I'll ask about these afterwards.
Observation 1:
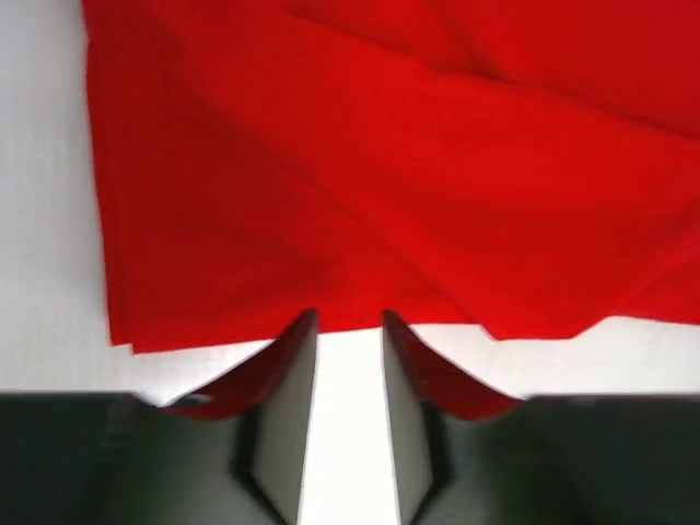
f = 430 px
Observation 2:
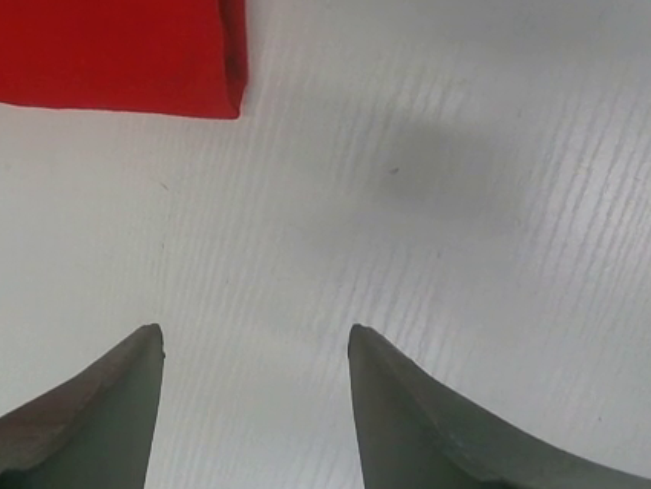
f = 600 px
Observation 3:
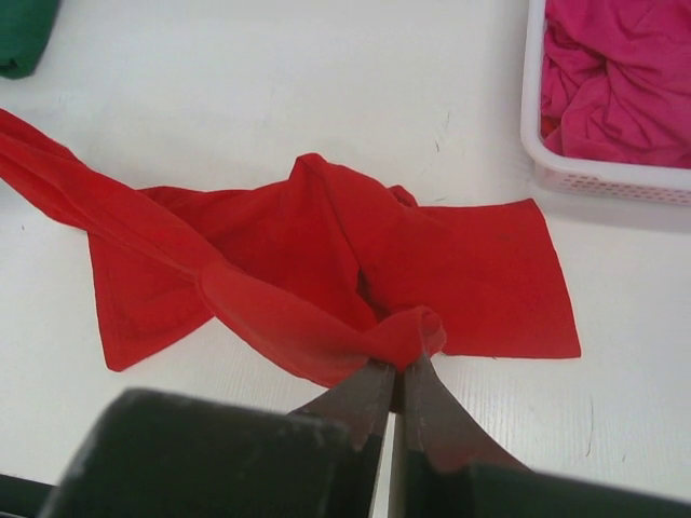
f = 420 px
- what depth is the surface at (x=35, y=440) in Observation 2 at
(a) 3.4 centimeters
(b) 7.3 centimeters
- (b)
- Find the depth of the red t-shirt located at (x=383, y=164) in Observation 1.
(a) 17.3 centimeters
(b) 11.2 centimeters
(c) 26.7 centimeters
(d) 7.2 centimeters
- (a)
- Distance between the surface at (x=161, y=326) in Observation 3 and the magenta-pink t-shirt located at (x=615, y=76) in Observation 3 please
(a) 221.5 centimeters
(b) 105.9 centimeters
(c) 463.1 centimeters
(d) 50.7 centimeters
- (d)
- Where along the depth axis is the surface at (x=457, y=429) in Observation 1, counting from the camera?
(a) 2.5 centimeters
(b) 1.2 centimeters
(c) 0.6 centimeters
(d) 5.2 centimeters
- (d)
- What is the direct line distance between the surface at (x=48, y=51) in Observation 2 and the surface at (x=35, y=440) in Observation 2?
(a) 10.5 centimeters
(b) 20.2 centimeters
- (b)
